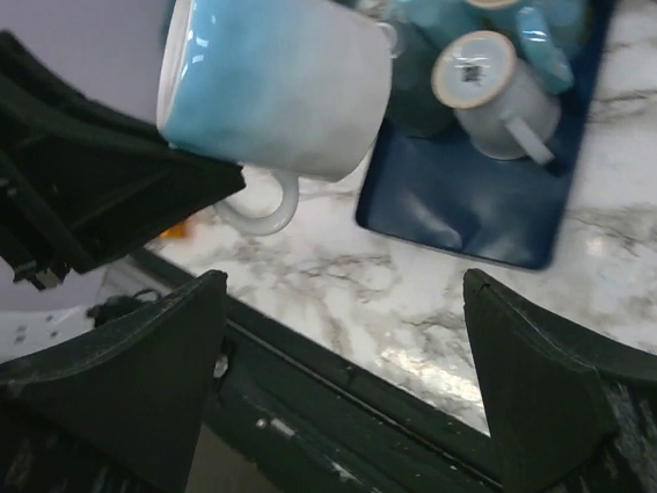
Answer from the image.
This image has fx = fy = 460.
Of the mug @ [510, 117] and the blue tray @ [435, 193], the one with less distance to the fingertips is the mug.
